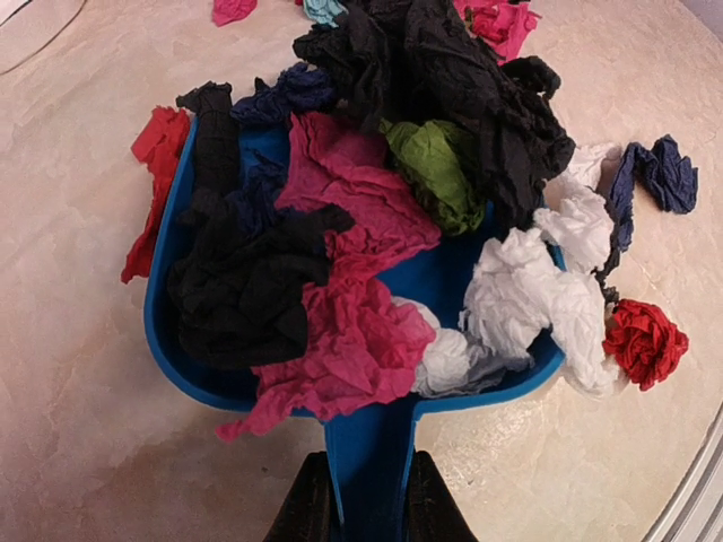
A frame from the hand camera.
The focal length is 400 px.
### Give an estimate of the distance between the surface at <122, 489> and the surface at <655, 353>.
23 centimetres

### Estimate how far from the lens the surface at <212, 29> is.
19 centimetres

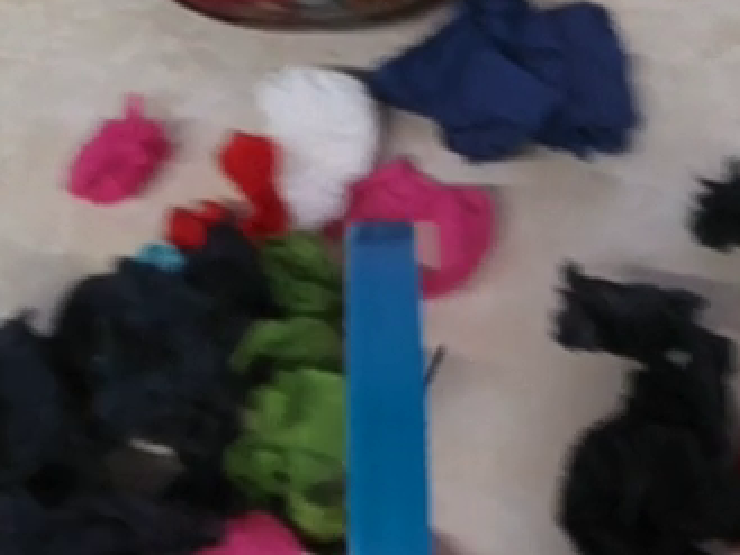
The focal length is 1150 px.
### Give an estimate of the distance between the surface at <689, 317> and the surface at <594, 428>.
4 centimetres

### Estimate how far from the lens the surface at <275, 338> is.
27 centimetres

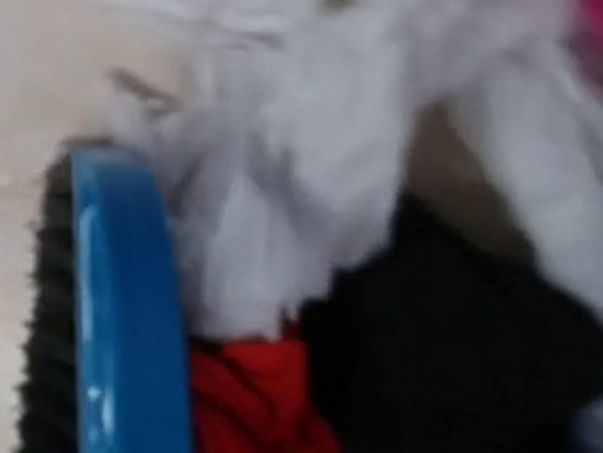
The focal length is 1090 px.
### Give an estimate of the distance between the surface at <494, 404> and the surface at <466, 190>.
3 centimetres

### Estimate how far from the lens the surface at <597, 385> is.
14 centimetres

